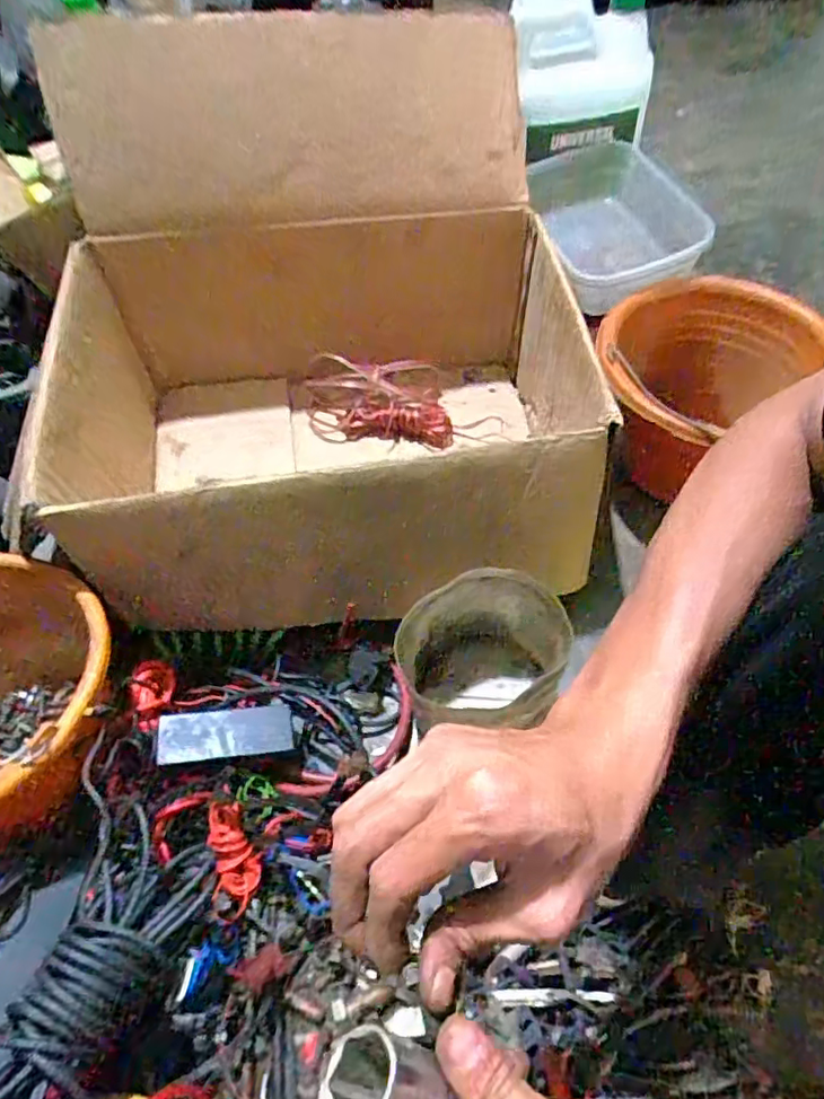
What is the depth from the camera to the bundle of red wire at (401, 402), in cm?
82.6
